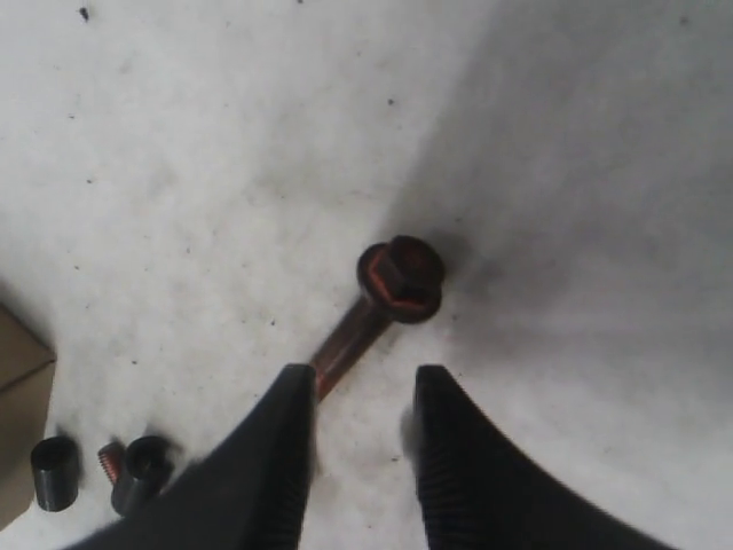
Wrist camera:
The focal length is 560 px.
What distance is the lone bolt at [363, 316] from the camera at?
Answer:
Approximately 138 millimetres.
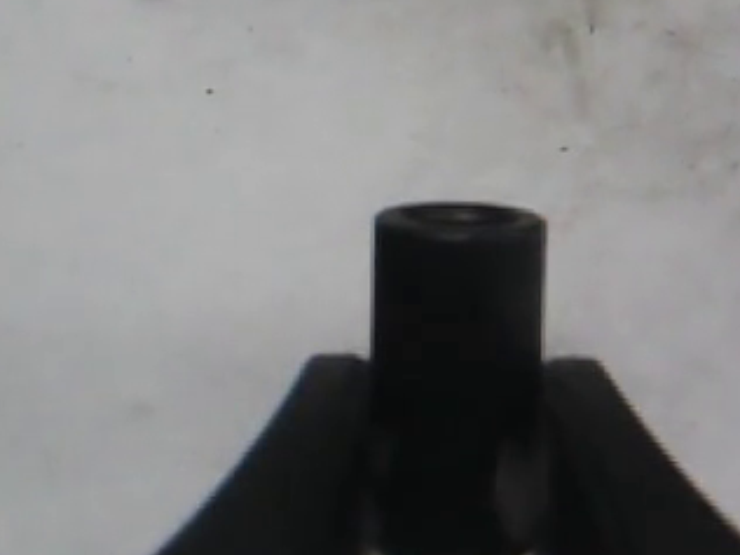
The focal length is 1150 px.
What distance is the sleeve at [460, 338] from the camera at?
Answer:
Approximately 112 millimetres.
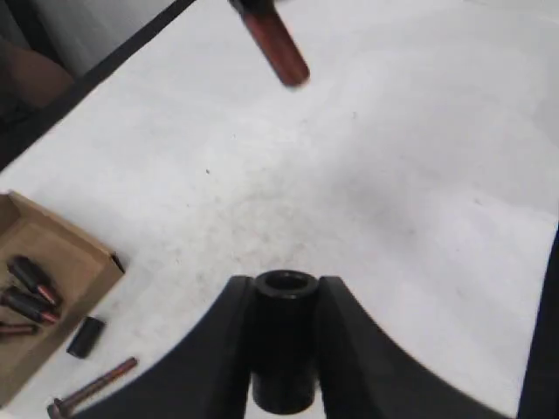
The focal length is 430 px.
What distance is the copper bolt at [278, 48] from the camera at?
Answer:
Approximately 123 millimetres.
